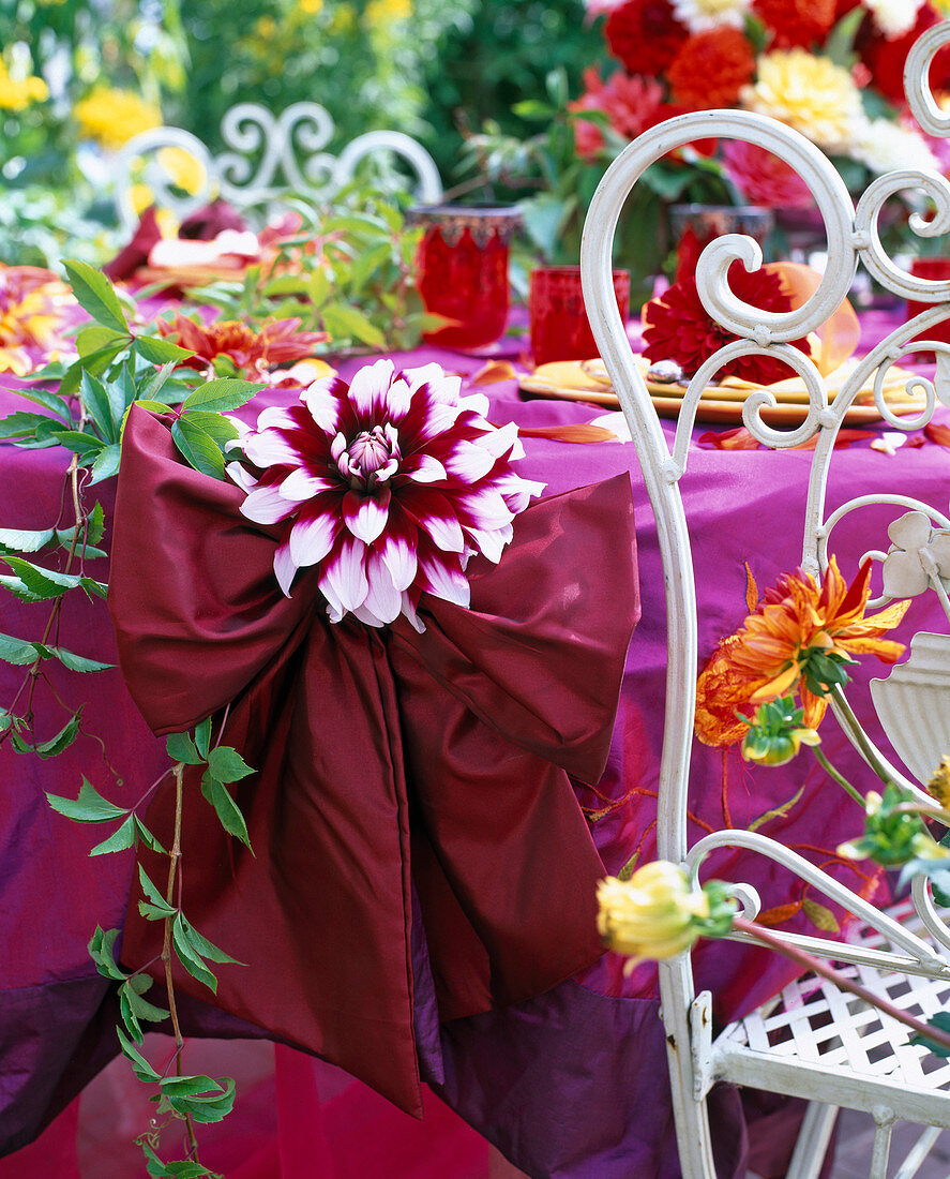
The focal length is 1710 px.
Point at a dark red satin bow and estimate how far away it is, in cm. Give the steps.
Position in the image: (378, 758)
Edge pixels: (138, 409), (472, 1013)
Apparent span = √((472 - 138)² + (1013 - 409)²) = 690 px
Real span ≈ 33.7 cm
Distance = focal length · real span / apparent span = 1710 · 33.7 / 690 = 83.5 cm
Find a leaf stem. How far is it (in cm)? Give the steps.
Position in the image: (168, 942)
Edge pixels: (172, 769), (194, 1158)
Apparent span = √((194 - 172)² + (1158 - 769)²) = 390 px
Real span ≈ 18.6 cm
Distance = focal length · real span / apparent span = 1710 · 18.6 / 390 = 81.6 cm
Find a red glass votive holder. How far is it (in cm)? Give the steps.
Position in the image: (465, 270)
Edge pixels: (462, 205), (468, 349)
Apparent span = √((468 - 462)² + (349 - 205)²) = 144 px
Real span ≈ 10.0 cm
Distance = focal length · real span / apparent span = 1710 · 10.0 / 144 = 118.8 cm
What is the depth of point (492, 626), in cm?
80.1
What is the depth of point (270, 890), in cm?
86.8
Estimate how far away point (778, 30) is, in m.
1.369
